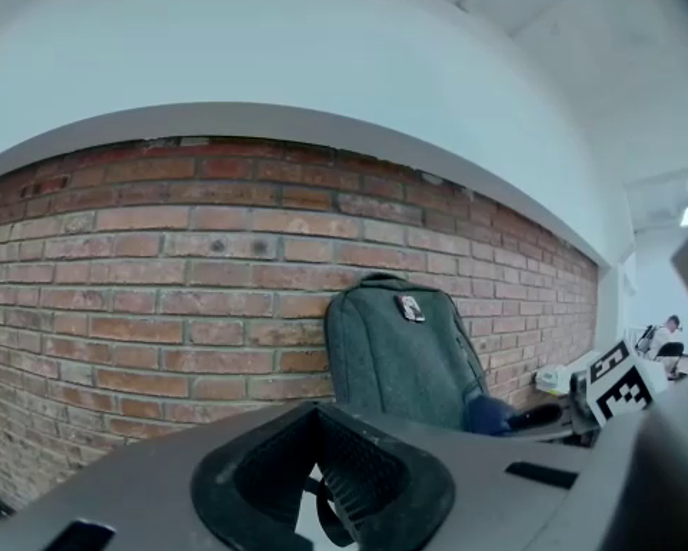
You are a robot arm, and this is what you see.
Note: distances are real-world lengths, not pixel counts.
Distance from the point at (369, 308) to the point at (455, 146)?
about 404 mm

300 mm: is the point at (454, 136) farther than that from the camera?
yes

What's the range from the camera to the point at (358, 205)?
about 493 mm

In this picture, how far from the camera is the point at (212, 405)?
about 338 mm

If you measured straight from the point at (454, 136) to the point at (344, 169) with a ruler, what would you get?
about 262 mm

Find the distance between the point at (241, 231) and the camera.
about 397 mm

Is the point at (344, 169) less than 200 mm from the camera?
no

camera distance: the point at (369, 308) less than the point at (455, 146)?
yes

